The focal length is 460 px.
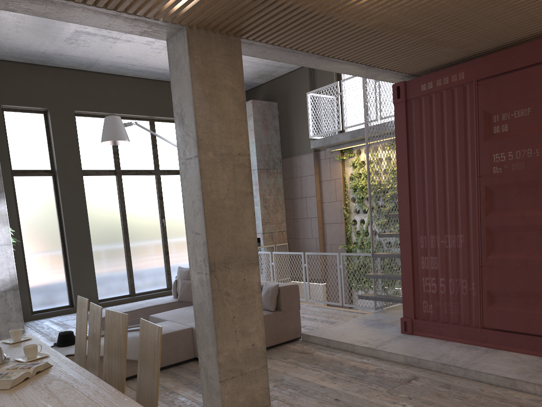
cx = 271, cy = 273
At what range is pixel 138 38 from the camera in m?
8.49

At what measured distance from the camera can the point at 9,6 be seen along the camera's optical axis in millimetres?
3081

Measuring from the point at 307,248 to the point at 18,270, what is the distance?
6.39m

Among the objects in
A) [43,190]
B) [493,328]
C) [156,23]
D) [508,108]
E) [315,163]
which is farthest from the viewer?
[315,163]

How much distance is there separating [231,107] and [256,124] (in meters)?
7.70

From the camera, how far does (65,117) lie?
31.9 feet

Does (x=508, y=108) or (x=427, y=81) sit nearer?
(x=508, y=108)

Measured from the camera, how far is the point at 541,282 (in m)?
4.62

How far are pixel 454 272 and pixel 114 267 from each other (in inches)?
309

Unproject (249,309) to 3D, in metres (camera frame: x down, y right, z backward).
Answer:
(0.32, -0.20, -4.12)

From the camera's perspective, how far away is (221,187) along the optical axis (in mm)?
3885

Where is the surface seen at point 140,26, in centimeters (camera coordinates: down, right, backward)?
(-189, -100, -354)

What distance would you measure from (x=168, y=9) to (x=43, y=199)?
757cm

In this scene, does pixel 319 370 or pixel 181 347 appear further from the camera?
pixel 181 347

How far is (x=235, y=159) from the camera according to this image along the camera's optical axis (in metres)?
3.96

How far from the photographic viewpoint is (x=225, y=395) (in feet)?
13.1

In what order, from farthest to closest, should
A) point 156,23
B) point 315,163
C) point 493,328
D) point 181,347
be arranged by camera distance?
point 315,163 > point 181,347 > point 493,328 > point 156,23

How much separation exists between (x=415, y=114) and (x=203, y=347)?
12.1 ft

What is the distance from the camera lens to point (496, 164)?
189 inches

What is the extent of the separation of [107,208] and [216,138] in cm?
750

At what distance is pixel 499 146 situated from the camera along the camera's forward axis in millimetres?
4752

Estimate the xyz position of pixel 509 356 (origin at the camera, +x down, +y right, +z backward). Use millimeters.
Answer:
(864, 2479, -4815)

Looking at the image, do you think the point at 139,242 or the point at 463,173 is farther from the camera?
the point at 139,242
